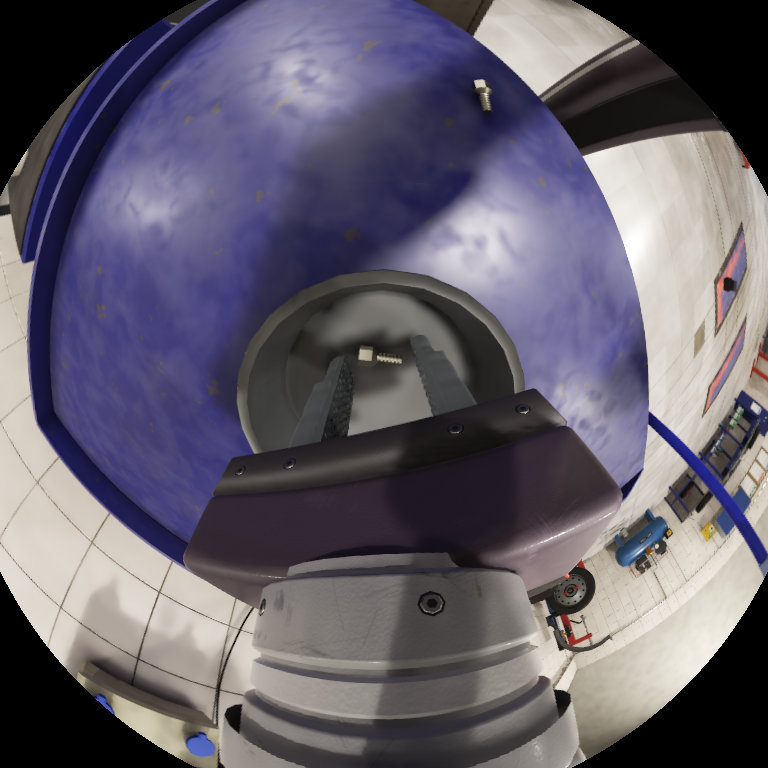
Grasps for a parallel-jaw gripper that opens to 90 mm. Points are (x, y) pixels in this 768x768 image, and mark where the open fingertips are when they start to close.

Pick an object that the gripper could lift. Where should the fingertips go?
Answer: [[451, 83], [507, 113]]

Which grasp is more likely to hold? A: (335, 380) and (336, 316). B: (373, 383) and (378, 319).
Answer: B

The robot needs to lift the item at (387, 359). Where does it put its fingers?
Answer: [[377, 374], [382, 331]]

